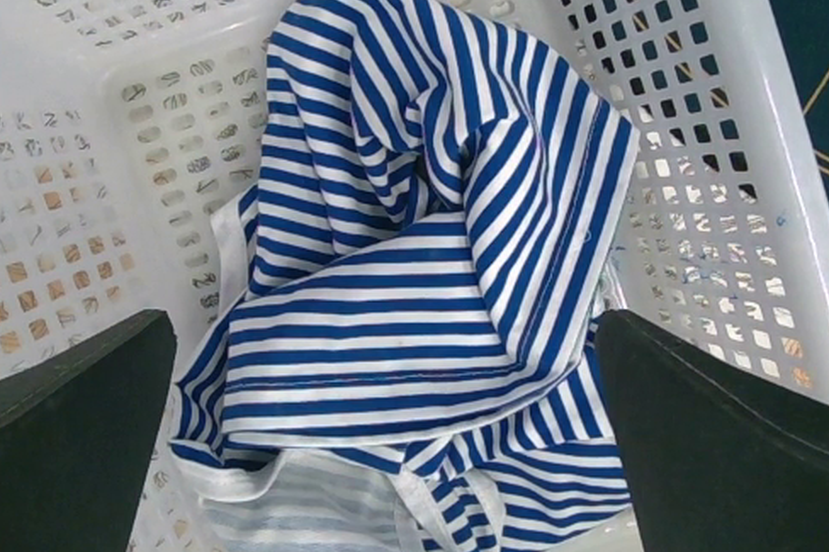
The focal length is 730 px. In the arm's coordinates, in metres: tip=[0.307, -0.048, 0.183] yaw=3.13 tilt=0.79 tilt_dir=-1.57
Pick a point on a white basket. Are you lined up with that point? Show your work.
White basket: at (48, 21)
Going straight down, the gripper lands at: (395, 249)
Gap right in the image: about -0.128 m
Gap up in the image: about 0.083 m
Image right, in the arm's axes = (cos(yaw), sin(yaw)) = (cos(3.13), sin(3.13)) = (-1.000, 0.012)
Image up, in the arm's axes = (-sin(yaw), cos(yaw)) = (-0.012, -1.000)
Move = gap right * image right + gap up * image up = -0.128 * (-1.000, 0.012) + 0.083 * (-0.012, -1.000) = (0.127, -0.085) m
Target = tip + move = (0.307, -0.048) + (0.127, -0.085) = (0.434, -0.133) m
Length of the move = sqrt(0.127^2 + (-0.085)^2) = 0.153 m
Lined up (within 0.02 m)? 0.153 >= 0.02, so no
